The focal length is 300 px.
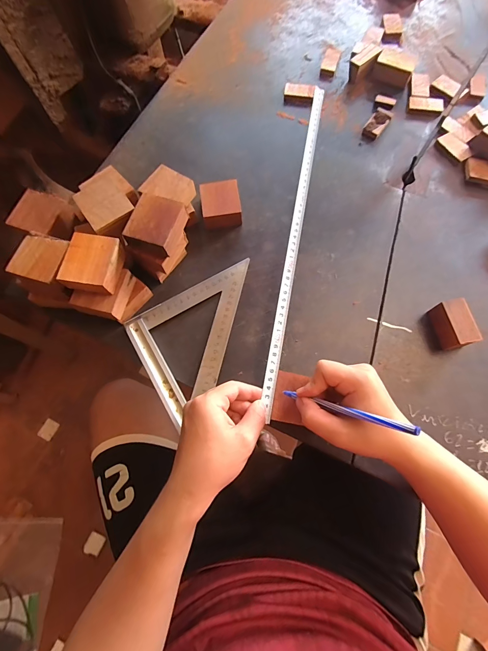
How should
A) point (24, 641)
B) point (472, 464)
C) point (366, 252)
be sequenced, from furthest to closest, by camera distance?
point (24, 641) → point (366, 252) → point (472, 464)

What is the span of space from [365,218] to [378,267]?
3.18 inches

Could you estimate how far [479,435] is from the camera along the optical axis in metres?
0.36

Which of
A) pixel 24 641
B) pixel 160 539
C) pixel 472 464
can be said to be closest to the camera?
pixel 160 539

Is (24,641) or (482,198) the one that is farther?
(24,641)

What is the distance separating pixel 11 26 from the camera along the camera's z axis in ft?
1.66

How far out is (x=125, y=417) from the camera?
23.66 inches

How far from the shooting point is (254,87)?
1.806ft

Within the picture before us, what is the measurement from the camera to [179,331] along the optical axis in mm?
406

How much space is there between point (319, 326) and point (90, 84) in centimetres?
72.2

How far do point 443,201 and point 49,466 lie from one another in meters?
1.44

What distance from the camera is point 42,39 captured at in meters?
0.55

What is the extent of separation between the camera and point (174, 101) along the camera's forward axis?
0.53 metres

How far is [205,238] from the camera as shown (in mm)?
447

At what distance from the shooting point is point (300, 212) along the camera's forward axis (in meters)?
0.41

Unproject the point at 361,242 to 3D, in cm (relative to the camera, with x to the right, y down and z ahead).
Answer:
(17.1, -12.1, 43.9)

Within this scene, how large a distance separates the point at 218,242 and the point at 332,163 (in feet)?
0.76

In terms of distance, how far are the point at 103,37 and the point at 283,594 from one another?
3.213ft

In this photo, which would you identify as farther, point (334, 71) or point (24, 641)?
point (24, 641)

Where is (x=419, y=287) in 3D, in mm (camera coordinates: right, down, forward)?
(243, -53, 420)

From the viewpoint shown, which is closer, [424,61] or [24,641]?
[424,61]

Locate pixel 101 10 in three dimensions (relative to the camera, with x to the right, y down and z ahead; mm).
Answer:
(-270, -596, 575)

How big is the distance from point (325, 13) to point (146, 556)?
0.93m
